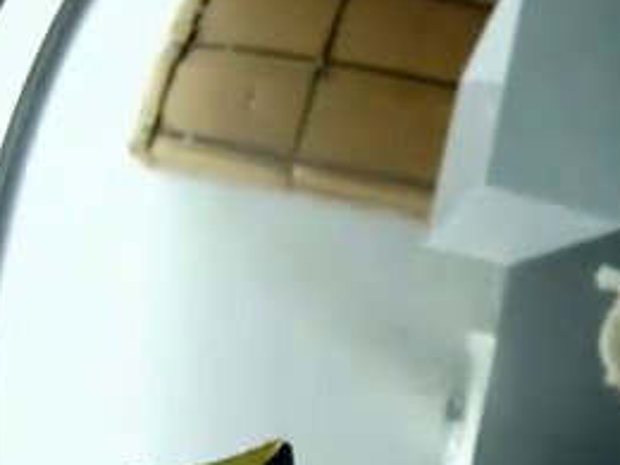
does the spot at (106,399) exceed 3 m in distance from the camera No
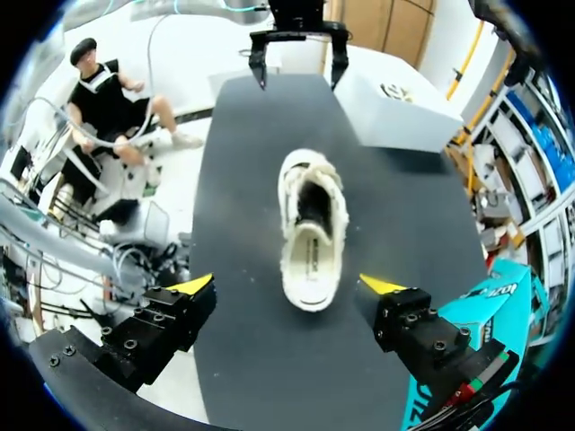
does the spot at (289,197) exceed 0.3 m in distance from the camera No
